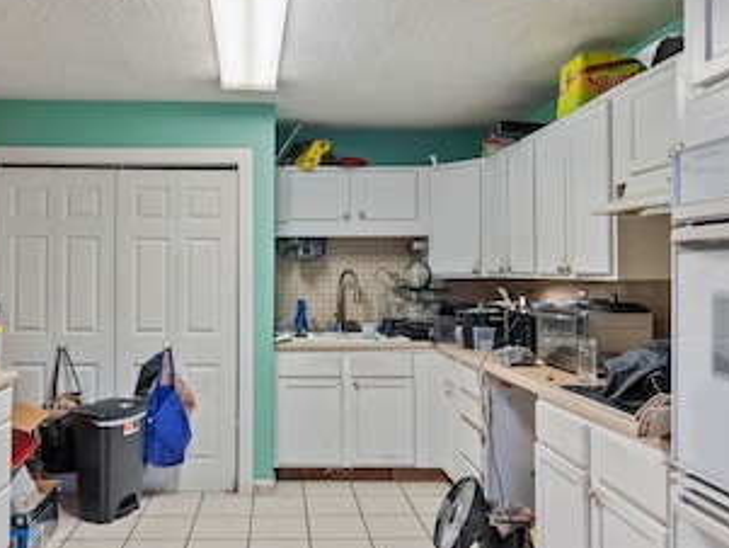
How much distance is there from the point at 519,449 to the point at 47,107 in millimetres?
3252

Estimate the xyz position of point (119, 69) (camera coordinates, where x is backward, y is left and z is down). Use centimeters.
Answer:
(-297, 124, -103)

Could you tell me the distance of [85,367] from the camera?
3548 mm

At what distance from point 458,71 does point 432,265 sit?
144cm

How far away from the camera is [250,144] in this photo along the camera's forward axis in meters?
3.70

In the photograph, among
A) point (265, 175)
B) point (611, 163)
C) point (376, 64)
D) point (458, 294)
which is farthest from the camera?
point (458, 294)

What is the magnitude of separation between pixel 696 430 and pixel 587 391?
84 centimetres

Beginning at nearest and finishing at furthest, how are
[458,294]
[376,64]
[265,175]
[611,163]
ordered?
[611,163] → [376,64] → [265,175] → [458,294]

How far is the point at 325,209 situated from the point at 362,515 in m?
1.98

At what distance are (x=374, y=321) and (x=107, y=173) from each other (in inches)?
83.9

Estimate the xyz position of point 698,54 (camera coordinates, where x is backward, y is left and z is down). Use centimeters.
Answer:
(-159, -77, -51)

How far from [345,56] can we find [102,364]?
227 centimetres

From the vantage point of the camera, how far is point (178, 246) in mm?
3659

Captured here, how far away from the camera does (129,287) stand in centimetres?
361

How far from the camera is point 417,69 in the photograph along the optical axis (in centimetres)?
318

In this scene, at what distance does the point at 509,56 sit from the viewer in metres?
3.06

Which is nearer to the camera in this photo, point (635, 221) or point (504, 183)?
point (635, 221)

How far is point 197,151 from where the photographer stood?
361 cm

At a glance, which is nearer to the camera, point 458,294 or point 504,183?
point 504,183

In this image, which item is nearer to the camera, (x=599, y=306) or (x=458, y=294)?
(x=599, y=306)

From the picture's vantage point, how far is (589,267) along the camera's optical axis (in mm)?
2829

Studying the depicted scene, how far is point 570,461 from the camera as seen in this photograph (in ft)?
7.56

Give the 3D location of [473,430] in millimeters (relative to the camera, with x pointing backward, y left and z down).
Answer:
(-3435, -556, 848)
